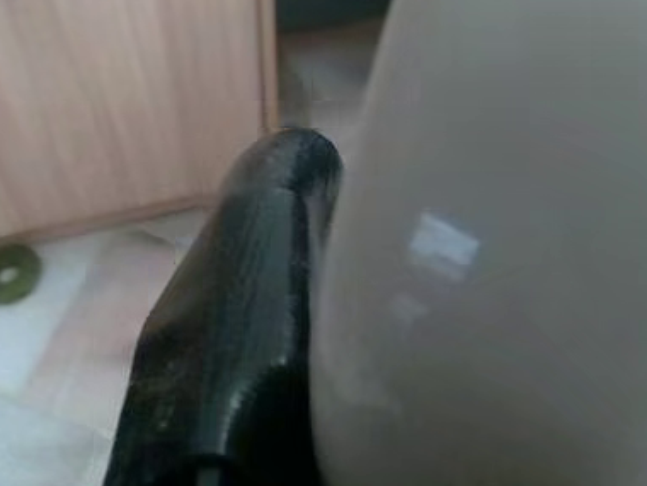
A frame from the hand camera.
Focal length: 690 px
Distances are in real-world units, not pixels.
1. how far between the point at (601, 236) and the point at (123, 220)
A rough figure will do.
90 cm.
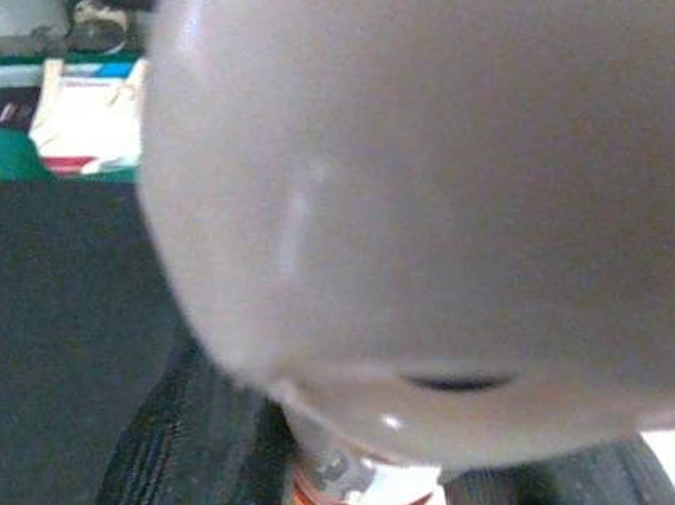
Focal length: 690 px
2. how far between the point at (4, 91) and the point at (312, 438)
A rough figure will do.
103 cm.
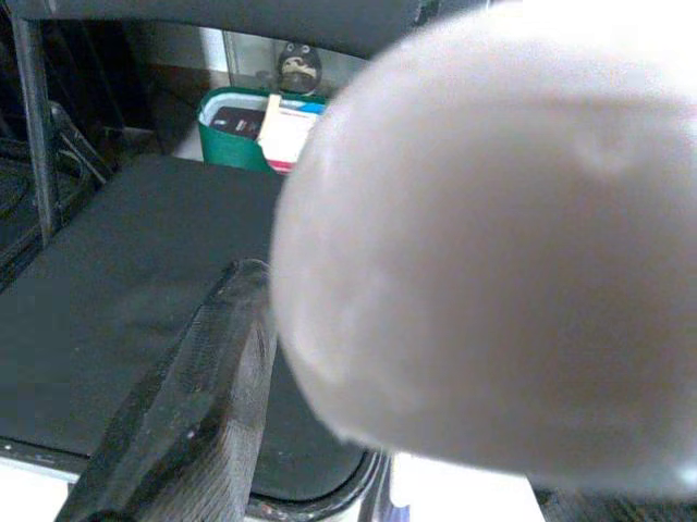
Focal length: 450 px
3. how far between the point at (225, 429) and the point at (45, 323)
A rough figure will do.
43 cm.
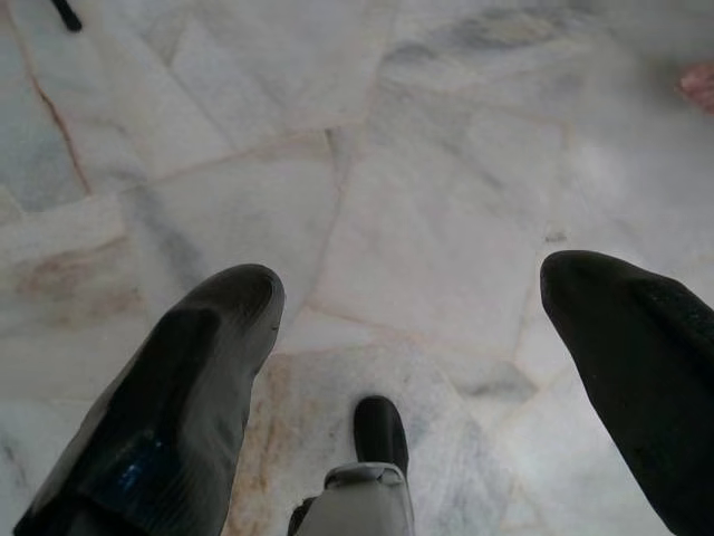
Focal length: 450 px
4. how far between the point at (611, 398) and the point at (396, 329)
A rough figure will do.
59 cm.
